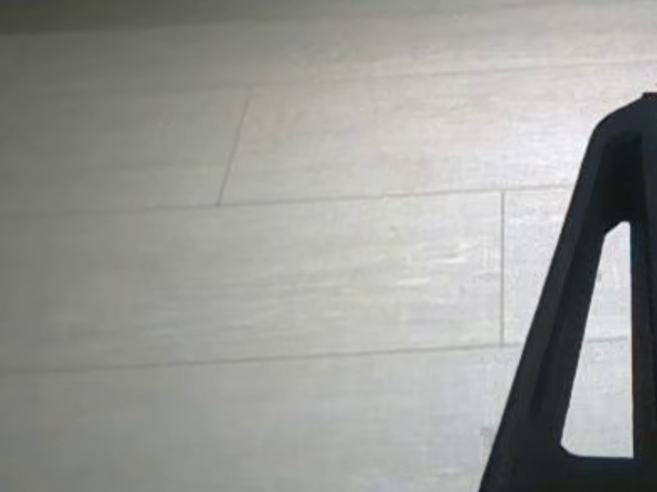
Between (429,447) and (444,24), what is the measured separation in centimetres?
58.1

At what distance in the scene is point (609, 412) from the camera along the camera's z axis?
0.865 metres

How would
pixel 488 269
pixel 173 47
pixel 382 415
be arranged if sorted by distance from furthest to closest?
1. pixel 173 47
2. pixel 488 269
3. pixel 382 415

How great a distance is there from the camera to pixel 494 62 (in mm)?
1216

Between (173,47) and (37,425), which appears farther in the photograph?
(173,47)

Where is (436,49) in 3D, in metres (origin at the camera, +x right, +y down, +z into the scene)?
(0.126, -0.227, 1.249)

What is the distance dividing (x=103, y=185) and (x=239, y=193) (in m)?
0.144

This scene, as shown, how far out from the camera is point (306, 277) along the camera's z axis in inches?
41.10

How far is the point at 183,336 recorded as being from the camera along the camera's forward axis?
1.023m

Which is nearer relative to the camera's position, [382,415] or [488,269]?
[382,415]

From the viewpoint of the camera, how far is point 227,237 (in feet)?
3.607

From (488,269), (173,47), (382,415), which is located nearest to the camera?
(382,415)

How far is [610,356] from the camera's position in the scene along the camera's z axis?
89.8cm

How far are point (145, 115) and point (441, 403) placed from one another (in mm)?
524

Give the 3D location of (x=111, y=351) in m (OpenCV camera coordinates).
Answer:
(-0.180, 0.090, 1.030)

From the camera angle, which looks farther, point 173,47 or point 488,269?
point 173,47

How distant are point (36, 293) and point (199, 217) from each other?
0.160 m

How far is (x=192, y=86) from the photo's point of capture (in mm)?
1278

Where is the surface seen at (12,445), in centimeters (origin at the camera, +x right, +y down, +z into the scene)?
(-24.8, 16.1, 98.4)

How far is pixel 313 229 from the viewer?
1.084 m

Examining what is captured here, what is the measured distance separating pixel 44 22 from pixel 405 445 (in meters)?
0.788

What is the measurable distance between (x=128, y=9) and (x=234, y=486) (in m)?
0.714

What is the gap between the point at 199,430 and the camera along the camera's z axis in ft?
3.124
